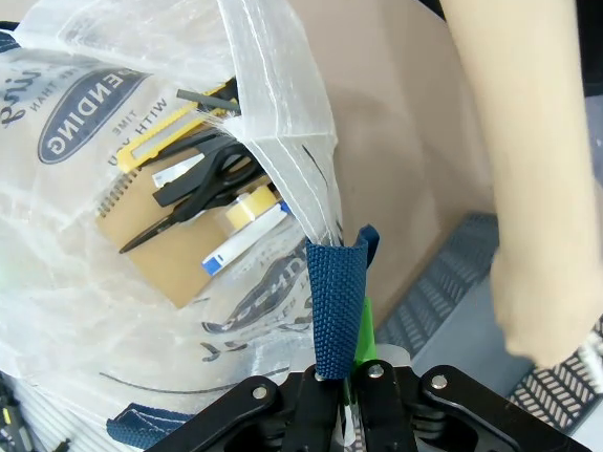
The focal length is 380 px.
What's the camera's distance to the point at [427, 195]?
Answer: roughly 377 millimeters
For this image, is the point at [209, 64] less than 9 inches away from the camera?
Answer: no
